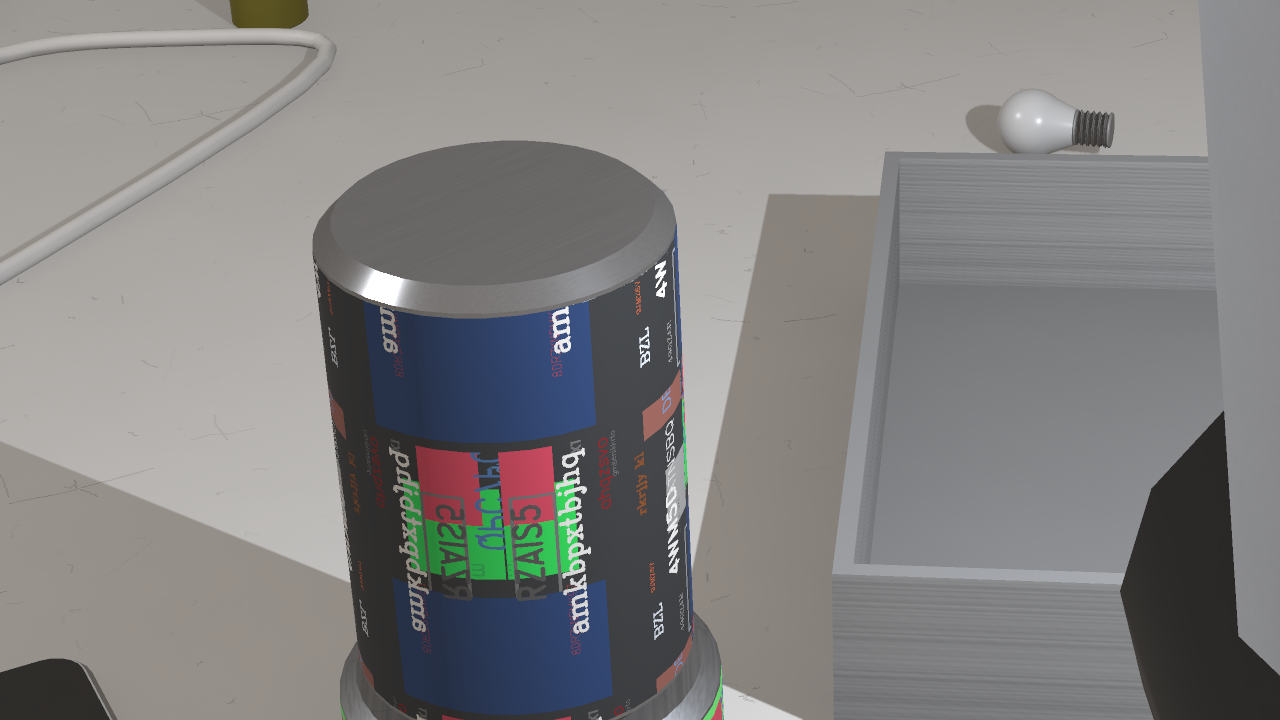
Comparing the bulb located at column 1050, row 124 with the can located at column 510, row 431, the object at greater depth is the bulb.
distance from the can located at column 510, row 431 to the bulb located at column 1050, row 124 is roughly 392 mm
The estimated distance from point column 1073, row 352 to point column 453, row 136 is 253 mm.
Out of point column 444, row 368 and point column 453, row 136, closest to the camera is point column 444, row 368.
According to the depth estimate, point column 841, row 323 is 813 mm from the camera.
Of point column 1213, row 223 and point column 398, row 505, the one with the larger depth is point column 398, row 505.
